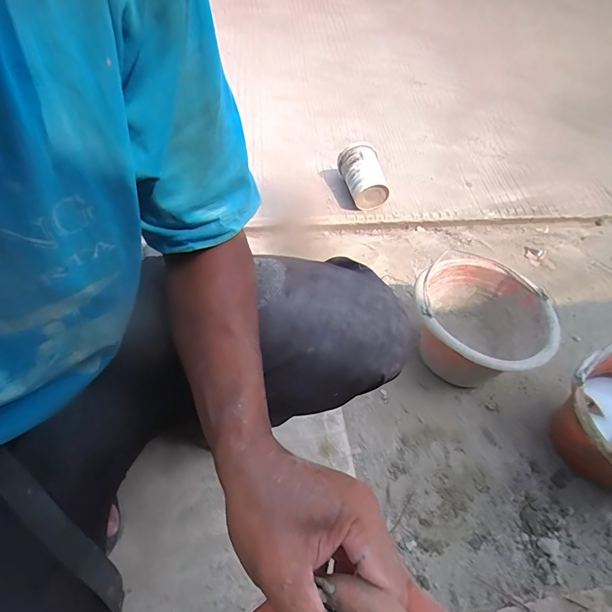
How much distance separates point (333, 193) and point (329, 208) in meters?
0.053

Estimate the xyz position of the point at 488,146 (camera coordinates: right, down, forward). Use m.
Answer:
(0.612, -0.535, 1.304)

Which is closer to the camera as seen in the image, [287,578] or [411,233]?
[287,578]

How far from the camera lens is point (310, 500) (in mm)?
208

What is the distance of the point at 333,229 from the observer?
1.036 m

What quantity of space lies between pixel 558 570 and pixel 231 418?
64.2 centimetres

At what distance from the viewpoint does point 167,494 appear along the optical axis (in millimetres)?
593

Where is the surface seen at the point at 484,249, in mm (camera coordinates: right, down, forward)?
(460, -146, 1005)

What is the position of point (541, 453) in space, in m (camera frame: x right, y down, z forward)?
(0.416, 0.261, 0.689)

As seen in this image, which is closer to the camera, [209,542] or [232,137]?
[232,137]

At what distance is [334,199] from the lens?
108.2 centimetres

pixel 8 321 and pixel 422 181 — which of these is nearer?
pixel 8 321

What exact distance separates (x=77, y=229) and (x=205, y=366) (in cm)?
12.0

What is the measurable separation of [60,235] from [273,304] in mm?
180

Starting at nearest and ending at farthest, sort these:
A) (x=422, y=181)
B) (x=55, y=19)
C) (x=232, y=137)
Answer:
(x=55, y=19) < (x=232, y=137) < (x=422, y=181)

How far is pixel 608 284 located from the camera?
103.8 cm

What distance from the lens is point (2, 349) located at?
24.0 centimetres

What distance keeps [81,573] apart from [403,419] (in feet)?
1.773

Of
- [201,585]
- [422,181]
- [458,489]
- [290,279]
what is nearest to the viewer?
[290,279]

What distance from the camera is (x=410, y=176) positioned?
1159mm

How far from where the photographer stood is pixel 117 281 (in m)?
0.279

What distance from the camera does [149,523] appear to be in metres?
0.567
